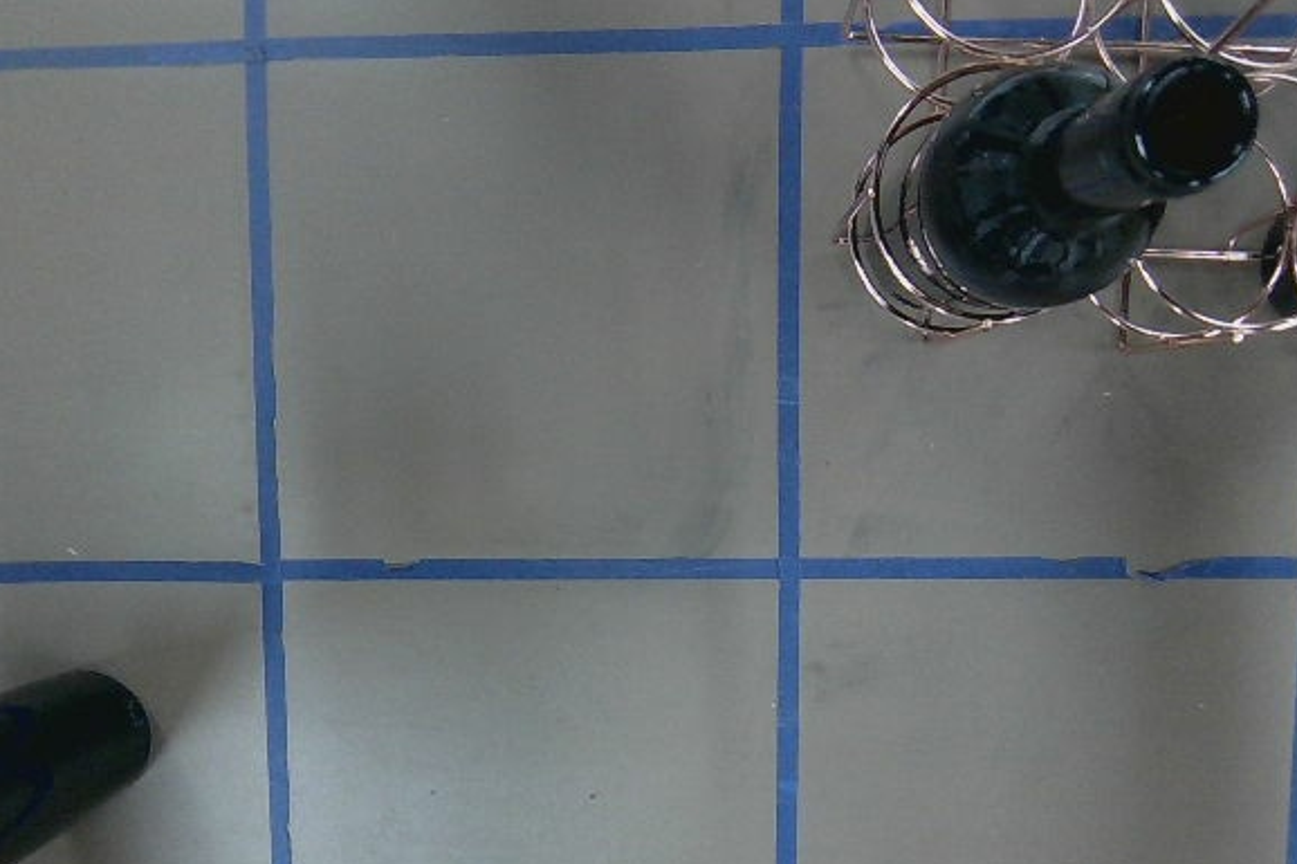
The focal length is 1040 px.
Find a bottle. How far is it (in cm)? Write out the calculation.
Location: (1051, 169)
Endpoints: (1081, 68), (1096, 290)
Apparent size = √((1096 − 1081)² + (290 − 68)²) = 223 px
Physical size ≈ 6.2 cm
Distance from the camera = focal length × physical size ÷ apparent size = 1040 × 6.2 ÷ 223 = 28.9 cm
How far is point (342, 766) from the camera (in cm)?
49.8
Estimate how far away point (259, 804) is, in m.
0.502
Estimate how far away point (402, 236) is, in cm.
47.3
